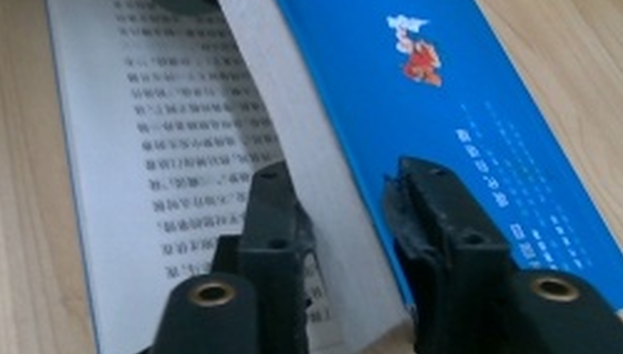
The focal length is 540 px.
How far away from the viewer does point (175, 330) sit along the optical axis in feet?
0.21

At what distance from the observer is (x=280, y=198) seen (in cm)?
9.5

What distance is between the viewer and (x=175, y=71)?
0.20 meters

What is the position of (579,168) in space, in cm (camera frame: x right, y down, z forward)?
(12.2, -0.4, 24.7)

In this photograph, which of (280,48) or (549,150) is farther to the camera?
(549,150)

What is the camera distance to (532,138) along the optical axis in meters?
0.20

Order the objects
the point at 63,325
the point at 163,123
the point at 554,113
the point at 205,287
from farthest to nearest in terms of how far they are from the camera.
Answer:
1. the point at 554,113
2. the point at 163,123
3. the point at 63,325
4. the point at 205,287

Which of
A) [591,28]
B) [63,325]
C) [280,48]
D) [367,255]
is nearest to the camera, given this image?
[367,255]

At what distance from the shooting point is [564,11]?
1.014ft

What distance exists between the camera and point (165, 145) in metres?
0.18

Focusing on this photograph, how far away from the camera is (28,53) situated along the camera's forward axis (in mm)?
188

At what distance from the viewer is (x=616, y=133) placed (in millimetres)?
269

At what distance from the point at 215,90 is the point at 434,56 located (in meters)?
0.08

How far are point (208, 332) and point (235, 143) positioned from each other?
0.14 m

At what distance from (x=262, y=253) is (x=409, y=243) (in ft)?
0.09

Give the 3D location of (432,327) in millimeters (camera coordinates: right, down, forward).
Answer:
(18, 23, 82)

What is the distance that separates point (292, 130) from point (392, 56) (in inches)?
3.95

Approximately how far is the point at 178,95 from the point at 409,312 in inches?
5.42

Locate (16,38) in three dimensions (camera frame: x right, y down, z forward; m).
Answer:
(-0.105, -0.049, 0.190)

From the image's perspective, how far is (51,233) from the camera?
161 mm

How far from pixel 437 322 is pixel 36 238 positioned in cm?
12.7

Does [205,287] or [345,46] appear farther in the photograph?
[345,46]

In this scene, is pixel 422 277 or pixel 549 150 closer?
pixel 422 277
